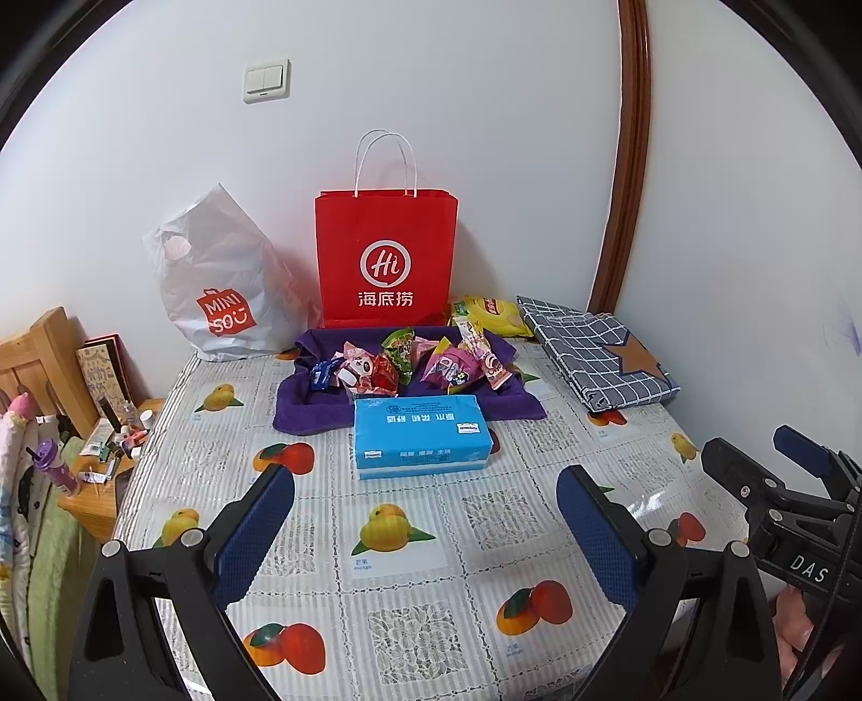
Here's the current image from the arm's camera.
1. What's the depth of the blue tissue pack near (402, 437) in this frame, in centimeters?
approx. 35.9 cm
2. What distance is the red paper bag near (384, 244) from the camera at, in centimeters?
approx. 50.6 cm
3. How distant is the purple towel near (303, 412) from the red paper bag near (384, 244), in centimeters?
approx. 29.2 cm
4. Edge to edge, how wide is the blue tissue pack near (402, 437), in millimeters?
approx. 93 mm
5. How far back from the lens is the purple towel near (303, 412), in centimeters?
approx. 41.1 cm
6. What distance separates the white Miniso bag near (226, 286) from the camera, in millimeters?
approx. 436 mm
